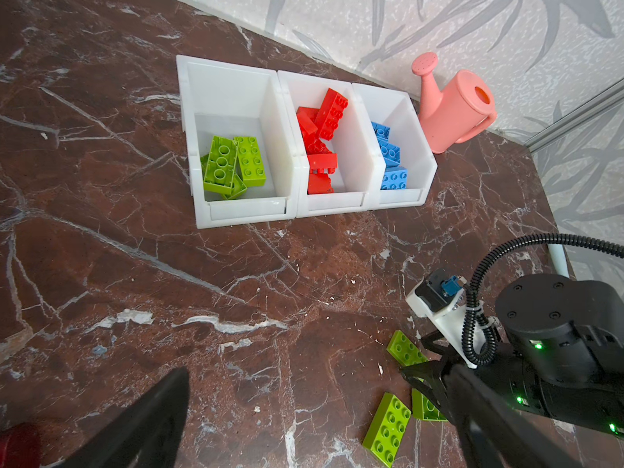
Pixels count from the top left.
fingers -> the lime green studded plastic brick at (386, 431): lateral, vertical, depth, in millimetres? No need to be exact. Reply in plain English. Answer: It needs 82 millimetres to the right, 246 millimetres down and 116 millimetres forward.
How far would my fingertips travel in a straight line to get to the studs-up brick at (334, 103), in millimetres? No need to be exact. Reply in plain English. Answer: 371 millimetres away.
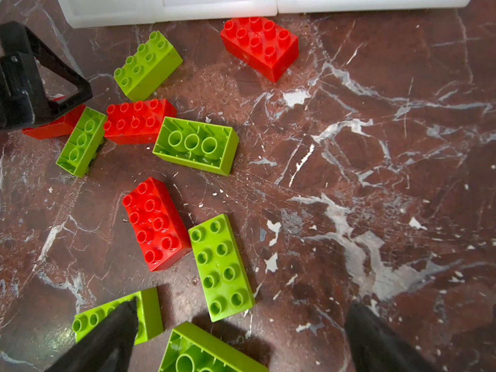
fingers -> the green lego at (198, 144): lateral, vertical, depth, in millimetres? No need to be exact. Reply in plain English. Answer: It needs 29 millimetres to the left, 31 millimetres up and 112 millimetres forward.
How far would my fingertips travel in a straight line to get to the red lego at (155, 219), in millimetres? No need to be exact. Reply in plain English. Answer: 103 millimetres away.
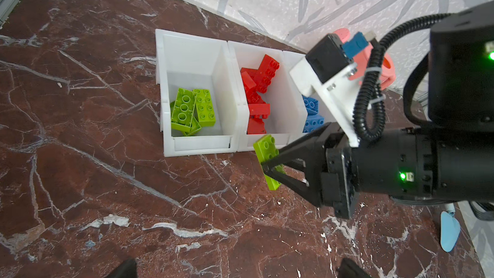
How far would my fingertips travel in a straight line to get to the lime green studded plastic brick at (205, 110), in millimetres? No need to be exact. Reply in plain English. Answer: 306 millimetres away.
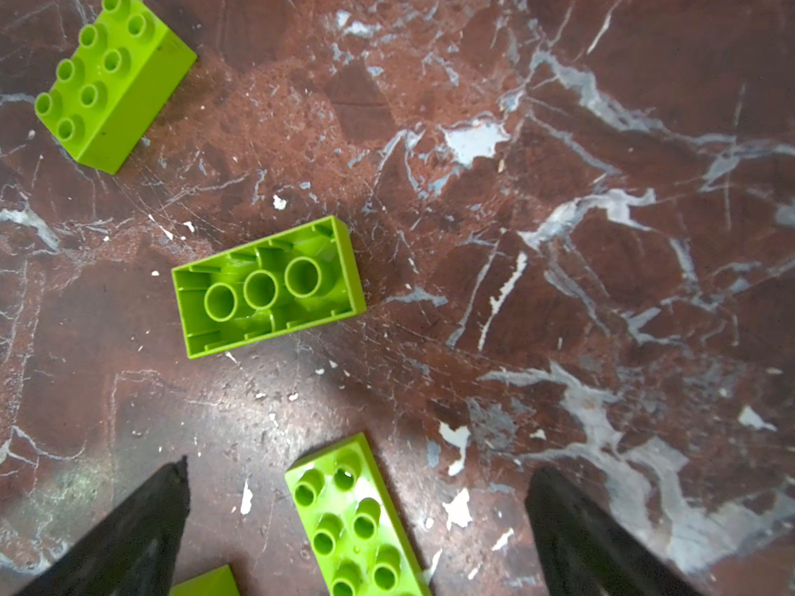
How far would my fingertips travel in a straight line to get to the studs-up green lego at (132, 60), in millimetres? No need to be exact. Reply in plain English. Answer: 164 millimetres away.
